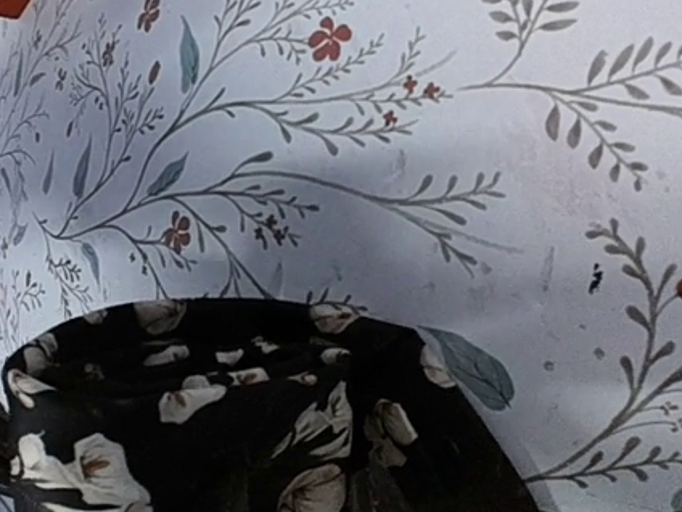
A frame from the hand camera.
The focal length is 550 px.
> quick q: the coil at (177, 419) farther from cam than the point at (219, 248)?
nope
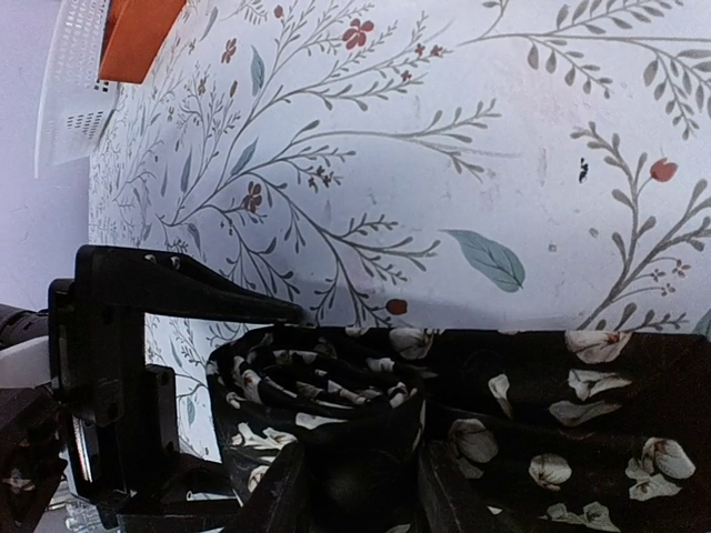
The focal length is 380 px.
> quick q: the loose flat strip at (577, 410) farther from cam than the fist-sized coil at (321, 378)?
nope
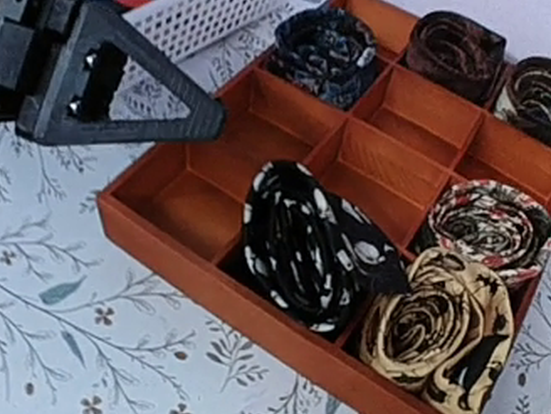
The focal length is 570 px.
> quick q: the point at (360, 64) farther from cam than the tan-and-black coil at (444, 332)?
yep
